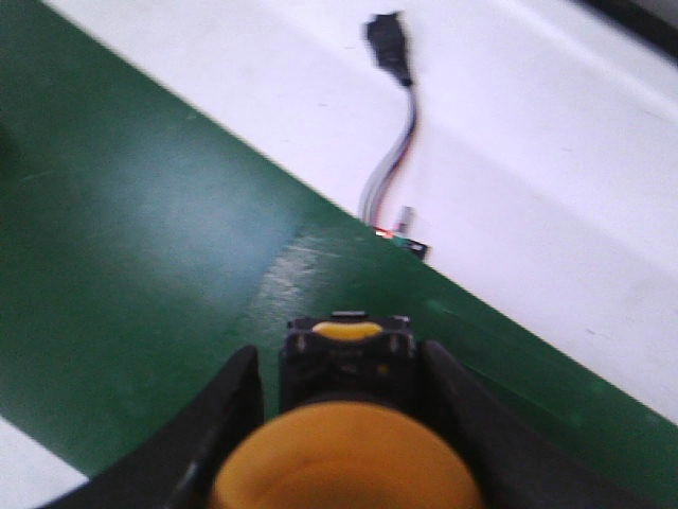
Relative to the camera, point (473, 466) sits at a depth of 0.07 meters.
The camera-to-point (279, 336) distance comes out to 0.22 meters.
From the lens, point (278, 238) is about 0.22 meters away.
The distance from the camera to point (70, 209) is 0.22 meters.
